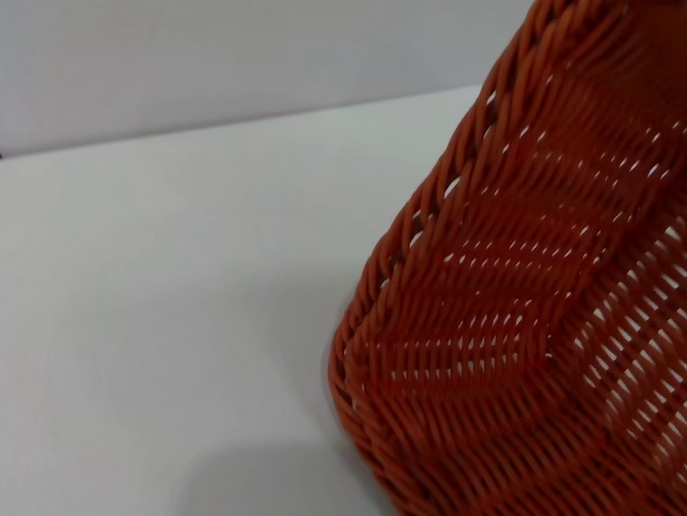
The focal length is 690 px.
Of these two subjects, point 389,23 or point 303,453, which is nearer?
point 303,453

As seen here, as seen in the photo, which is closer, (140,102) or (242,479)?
(242,479)

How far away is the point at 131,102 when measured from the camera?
45.5 cm

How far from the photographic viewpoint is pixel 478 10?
0.47m

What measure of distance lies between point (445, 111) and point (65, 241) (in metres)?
0.26

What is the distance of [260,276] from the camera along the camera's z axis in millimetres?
385

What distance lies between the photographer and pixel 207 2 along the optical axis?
41.5 cm

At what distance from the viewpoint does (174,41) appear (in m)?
0.43

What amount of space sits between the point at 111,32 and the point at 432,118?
0.21m

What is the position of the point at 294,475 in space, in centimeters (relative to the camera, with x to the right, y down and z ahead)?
(-2.2, 9.8, 31.1)

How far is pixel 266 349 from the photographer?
1.163ft

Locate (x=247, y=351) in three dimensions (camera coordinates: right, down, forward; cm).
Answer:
(-4.9, 4.8, 35.4)

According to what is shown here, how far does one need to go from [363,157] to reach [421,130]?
0.160 feet

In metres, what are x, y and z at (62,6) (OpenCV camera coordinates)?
(-0.158, -0.142, 0.391)

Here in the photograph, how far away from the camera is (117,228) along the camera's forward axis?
15.97 inches

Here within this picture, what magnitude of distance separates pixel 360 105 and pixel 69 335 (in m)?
0.25

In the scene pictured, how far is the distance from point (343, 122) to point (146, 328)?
0.20 meters

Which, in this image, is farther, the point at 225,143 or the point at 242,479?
the point at 225,143

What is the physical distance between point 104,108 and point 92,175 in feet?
0.16

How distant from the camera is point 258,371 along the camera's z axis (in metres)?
0.35

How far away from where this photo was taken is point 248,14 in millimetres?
429
